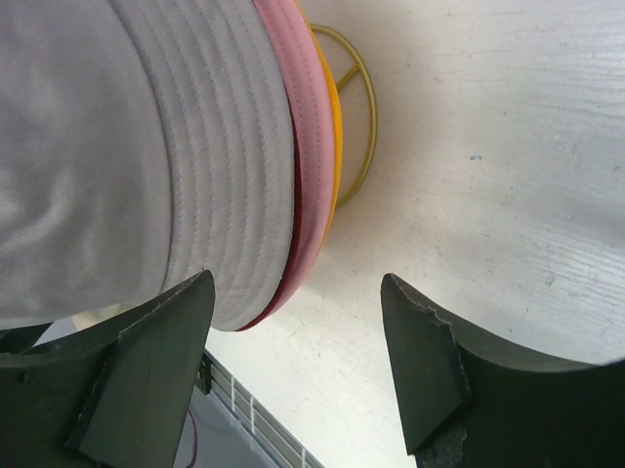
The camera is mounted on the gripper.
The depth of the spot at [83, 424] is 6.6 cm.
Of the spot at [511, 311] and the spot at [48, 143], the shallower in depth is the spot at [48, 143].
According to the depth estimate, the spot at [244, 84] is 15.6 cm from the camera.
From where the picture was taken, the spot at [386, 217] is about 27.2 cm away.
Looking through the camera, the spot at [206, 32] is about 15.2 cm away.
